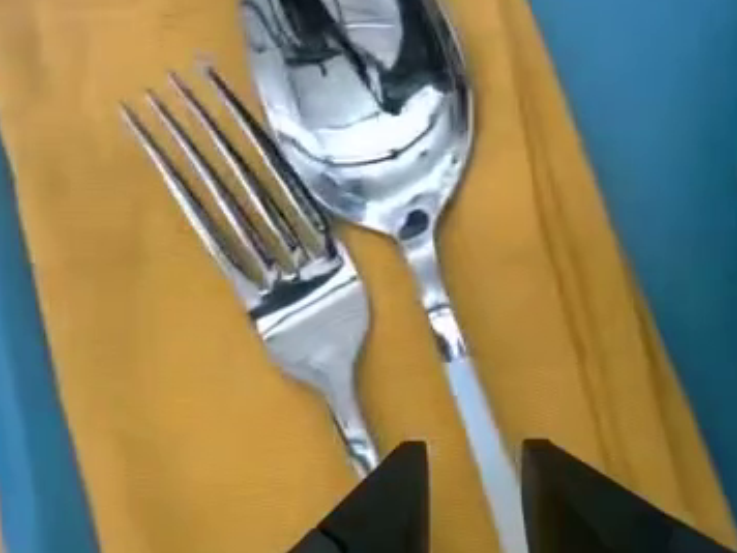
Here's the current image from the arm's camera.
Input: How far away from the fingertips is the mustard-yellow cloth napkin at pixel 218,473? [cm] Just the number.
Output: 5.5
Input: Based on the wrist camera, what up or down move of the end effector aligns it with the fork? [cm]
Output: up 2.5
Input: Is the gripper lined up with the spoon to within 3 centimetres? (Y/N)
Output: N
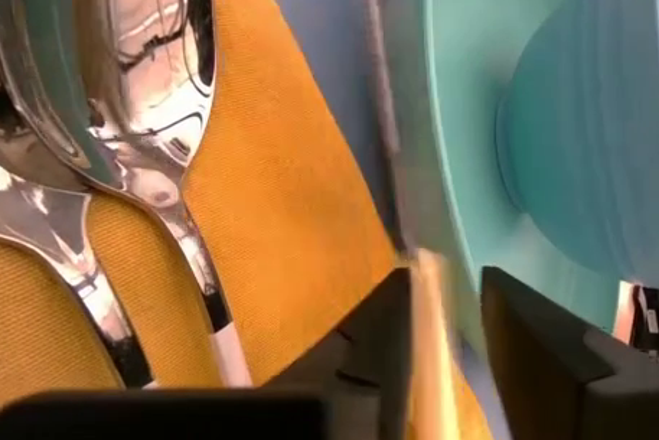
Input: How far away from the fingertips is the spoon at pixel 117,46? [cm] Just the number.
Output: 8.2
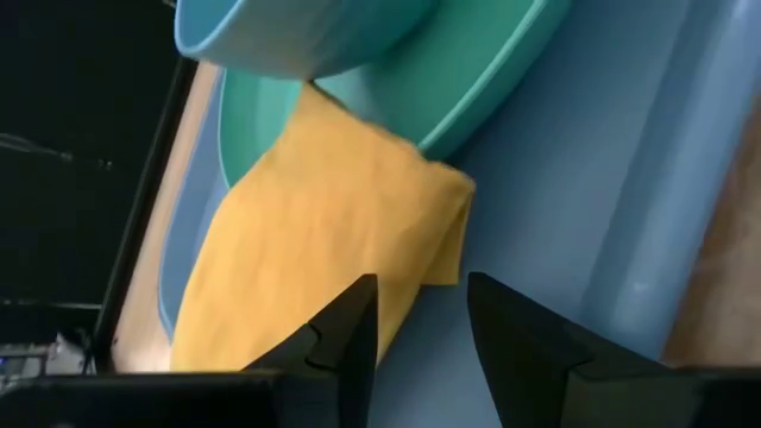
Input: How far away from the fingertips is the orange napkin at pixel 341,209? [cm] Just the number.
Output: 3.7
